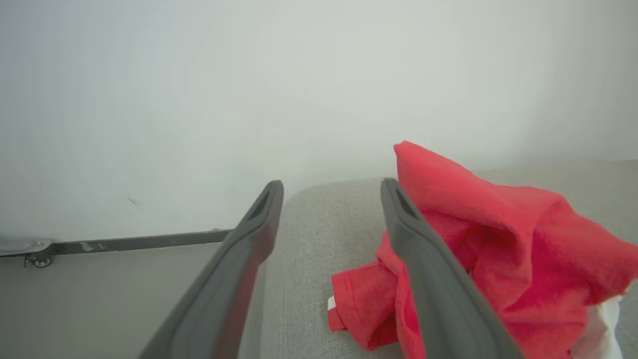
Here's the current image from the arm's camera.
Q: Which of these two is further from the camera: the spot at pixel [529, 45], the spot at pixel [448, 193]?
A: the spot at pixel [529, 45]
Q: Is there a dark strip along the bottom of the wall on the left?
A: Yes, there is.
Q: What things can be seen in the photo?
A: A crumpled piece of fabric, a grey padded surface, a pale wall, the floor and two gripper fingers are in view.
Q: camera to the spot at pixel [487, 13] distance pls
A: 52.8 centimetres
Q: Report the depth value at the wall at [299, 89].
A: 59.6 centimetres
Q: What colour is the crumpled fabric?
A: The crumpled fabric is bright red.
